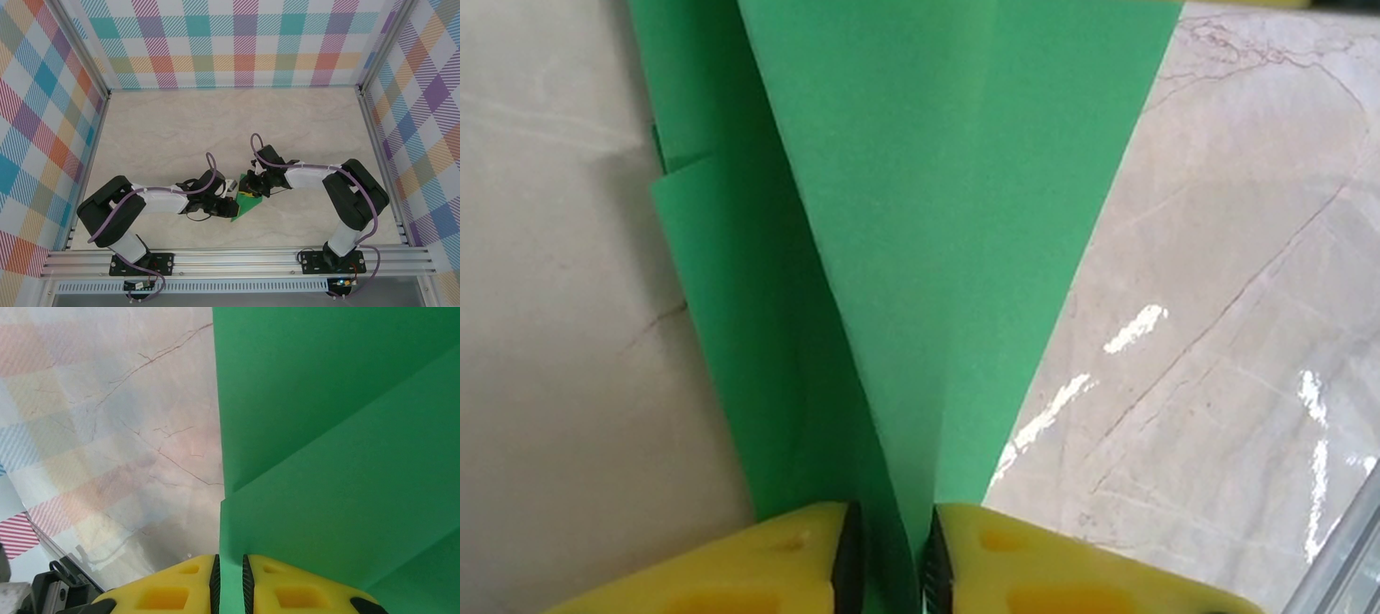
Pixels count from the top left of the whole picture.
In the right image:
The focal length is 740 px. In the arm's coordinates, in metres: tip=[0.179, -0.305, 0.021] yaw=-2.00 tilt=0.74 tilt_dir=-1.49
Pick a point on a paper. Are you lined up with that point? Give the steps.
Paper: pixel (932, 277)
Going straight down, the gripper lands at: (892, 540)
Gap right in the image ≈ 0.006 m
Gap up in the image ≈ 0.033 m
Image right, in the arm's axes = (cos(yaw), sin(yaw)) = (cos(-2.00), sin(-2.00)) = (-0.416, -0.909)
Image up, in the arm's axes = (-sin(yaw), cos(yaw)) = (0.909, -0.416)
Move = gap right * image right + gap up * image up = 0.006 * (-0.416, -0.909) + 0.033 * (0.909, -0.416) = (0.028, -0.019) m
Target = tip + move = (0.179, -0.305) + (0.028, -0.019) = (0.207, -0.324) m
Distance to move = sqrt(0.028^2 + (-0.019)^2) = 0.034 m
Lined up (within 0.02 m)? 0.034 >= 0.02, so no
